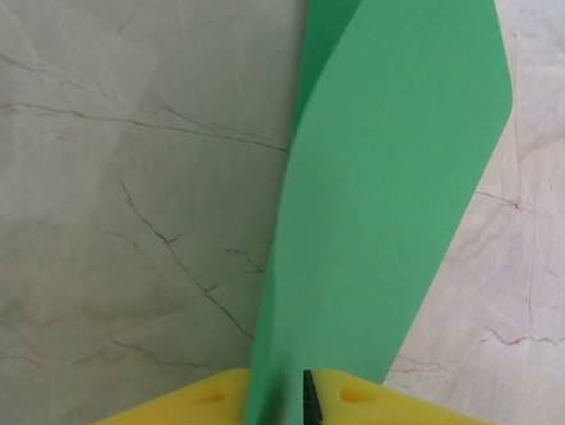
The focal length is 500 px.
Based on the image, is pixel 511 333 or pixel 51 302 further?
pixel 511 333

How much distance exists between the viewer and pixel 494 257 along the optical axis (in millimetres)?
175

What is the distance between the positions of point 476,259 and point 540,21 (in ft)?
0.277

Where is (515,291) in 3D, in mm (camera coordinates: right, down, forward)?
(87, 29, 187)

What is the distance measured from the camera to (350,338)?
13.5 centimetres

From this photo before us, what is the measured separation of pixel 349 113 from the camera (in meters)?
0.124

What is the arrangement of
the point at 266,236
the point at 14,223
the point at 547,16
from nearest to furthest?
the point at 14,223 < the point at 266,236 < the point at 547,16

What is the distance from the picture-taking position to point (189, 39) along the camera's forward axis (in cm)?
10.0

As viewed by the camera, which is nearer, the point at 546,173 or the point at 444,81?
the point at 444,81

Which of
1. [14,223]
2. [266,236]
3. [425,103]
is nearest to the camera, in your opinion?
[14,223]

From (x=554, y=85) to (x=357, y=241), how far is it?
108 millimetres

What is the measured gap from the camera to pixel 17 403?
91mm

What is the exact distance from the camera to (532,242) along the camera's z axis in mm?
188

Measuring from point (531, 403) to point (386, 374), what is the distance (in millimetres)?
99

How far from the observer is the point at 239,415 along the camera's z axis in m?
0.072

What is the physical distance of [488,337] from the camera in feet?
0.593

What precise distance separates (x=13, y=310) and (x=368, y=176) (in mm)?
86

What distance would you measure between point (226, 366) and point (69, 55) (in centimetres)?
7.4

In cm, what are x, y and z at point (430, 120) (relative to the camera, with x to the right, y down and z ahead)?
(4.1, -2.6, 14.1)

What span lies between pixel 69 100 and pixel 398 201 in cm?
8.7

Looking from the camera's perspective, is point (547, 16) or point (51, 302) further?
point (547, 16)

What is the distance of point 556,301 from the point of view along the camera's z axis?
0.680ft

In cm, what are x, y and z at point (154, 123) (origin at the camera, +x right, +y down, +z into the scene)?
(-2.5, -1.7, 9.8)
